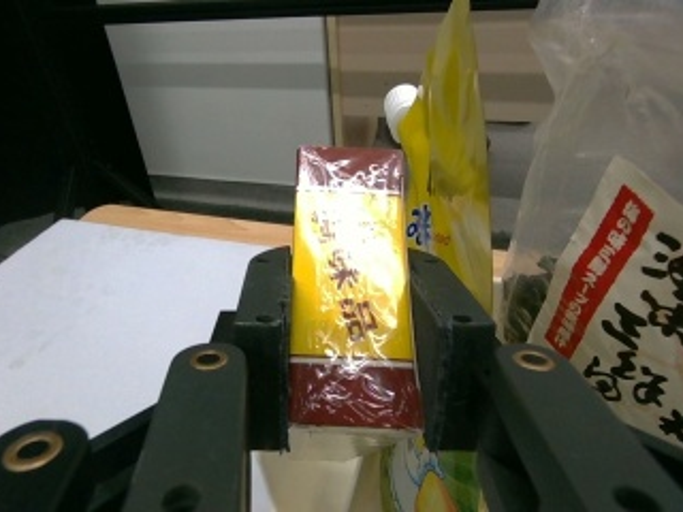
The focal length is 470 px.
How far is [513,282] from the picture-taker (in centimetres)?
20.6

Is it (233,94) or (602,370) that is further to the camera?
(233,94)

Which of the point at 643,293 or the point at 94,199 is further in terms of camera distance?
the point at 94,199

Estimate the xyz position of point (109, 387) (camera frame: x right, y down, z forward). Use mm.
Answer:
(-166, 94, 319)

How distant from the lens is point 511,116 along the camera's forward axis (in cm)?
131.3

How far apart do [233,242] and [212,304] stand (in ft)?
0.281

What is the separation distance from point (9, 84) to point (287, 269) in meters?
1.527

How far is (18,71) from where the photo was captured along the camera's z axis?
1164 mm

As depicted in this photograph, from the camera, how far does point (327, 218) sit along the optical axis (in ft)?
0.353

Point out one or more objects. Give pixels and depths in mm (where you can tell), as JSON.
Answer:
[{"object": "yellow pouch", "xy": [449, 139]}, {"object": "red-and-white printed packet", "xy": [643, 280], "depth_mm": 144}, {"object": "tall box", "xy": [353, 265], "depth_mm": 99}]

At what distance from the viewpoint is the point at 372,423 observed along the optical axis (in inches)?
3.34

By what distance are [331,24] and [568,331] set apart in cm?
125.0

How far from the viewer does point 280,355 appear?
0.251 ft

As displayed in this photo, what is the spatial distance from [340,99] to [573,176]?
1.300 m

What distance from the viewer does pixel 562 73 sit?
15.6 cm

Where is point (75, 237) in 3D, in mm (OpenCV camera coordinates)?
(-282, -19, 468)

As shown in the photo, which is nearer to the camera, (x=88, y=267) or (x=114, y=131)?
(x=88, y=267)

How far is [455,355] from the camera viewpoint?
0.077m
